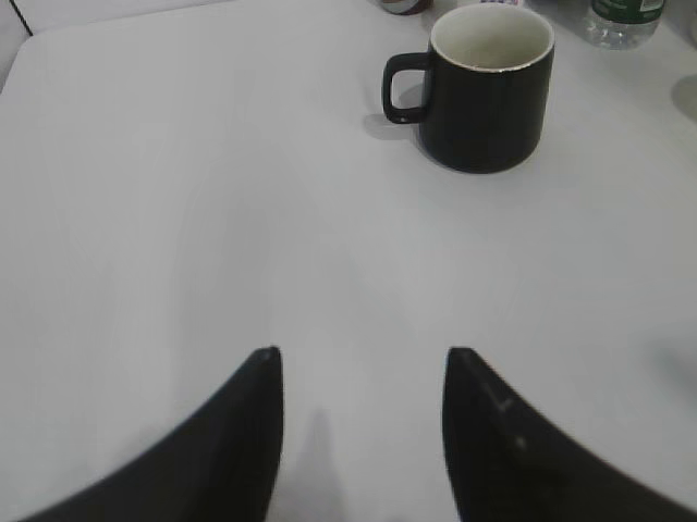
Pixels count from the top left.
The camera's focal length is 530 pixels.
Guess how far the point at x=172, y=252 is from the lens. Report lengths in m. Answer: 0.366
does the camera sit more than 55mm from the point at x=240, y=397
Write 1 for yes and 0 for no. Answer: 1
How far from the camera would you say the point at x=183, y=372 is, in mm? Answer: 309
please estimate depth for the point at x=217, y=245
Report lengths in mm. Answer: 367
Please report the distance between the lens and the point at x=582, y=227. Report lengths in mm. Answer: 351
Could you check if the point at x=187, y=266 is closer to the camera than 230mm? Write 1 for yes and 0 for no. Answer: 0
